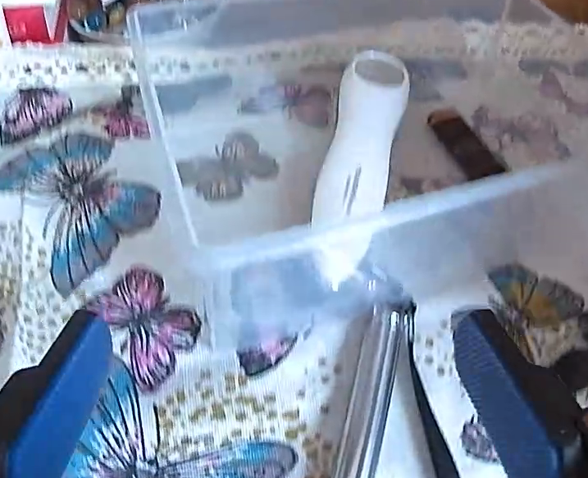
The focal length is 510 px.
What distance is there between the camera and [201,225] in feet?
0.77

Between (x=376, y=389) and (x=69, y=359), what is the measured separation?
132 mm

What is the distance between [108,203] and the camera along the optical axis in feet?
0.75

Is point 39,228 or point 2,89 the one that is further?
point 2,89

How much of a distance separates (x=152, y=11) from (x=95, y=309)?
144mm

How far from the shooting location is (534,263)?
0.23 metres

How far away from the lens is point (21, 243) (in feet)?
0.69

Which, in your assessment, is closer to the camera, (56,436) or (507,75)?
(56,436)

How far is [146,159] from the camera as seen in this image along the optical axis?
0.26 m

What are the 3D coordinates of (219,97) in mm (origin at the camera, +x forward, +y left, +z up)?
(293, 45, 85)

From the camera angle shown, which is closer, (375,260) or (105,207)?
(375,260)

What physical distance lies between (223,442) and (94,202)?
5.05 inches

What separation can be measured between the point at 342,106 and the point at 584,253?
0.511 feet

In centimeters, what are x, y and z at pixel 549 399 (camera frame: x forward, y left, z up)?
(7.7, -4.4, -2.9)

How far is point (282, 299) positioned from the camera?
0.17 meters

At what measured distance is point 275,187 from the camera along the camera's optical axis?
0.827ft

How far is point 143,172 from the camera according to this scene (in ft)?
0.81

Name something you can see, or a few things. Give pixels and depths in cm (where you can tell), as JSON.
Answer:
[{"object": "clear plastic box", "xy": [449, 198]}, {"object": "black pen", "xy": [434, 431], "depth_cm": 17.9}, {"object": "small dark brown bar", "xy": [465, 147], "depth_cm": 27.1}, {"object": "silver metal tube", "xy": [367, 439], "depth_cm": 17.8}]
